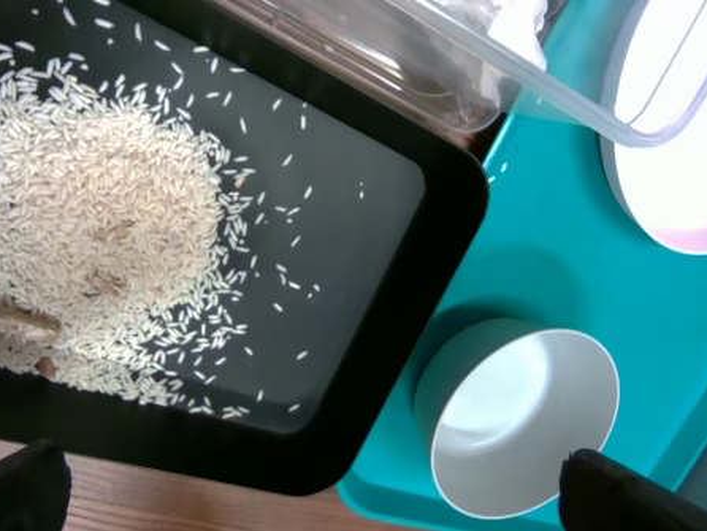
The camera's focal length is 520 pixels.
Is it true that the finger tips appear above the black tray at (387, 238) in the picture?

No.

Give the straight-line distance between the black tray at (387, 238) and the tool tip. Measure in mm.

The Euclidean distance from the gripper fingertips to the black tray at (387, 238) is 190 millimetres.

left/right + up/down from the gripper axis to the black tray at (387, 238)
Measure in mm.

To center the black tray at (387, 238) on the tool axis, the gripper moves 37 millimetres right and 25 millimetres down.

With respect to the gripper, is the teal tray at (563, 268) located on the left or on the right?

Measured against the claw, the teal tray at (563, 268) lies right.

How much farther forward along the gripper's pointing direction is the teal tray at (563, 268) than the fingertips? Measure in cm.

Looking down the gripper's axis, the fingertips are behind the teal tray at (563, 268) by 21.6 centimetres.

